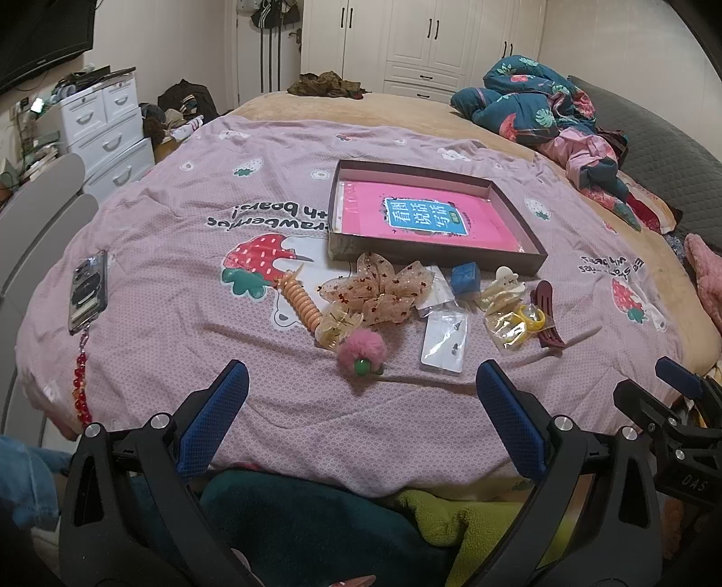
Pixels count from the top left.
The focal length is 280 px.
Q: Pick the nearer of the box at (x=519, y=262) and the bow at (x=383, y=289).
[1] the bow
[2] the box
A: 1
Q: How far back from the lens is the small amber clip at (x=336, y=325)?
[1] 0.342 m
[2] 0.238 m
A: 2
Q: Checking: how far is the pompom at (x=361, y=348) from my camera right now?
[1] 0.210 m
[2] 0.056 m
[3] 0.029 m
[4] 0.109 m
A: 1
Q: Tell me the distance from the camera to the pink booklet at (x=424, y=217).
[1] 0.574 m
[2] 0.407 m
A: 2
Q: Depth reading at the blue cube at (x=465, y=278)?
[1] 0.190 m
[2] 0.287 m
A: 2
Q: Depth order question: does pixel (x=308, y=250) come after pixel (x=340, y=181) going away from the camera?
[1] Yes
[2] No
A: 2
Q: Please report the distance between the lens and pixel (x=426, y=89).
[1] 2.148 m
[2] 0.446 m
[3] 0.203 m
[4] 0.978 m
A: 1
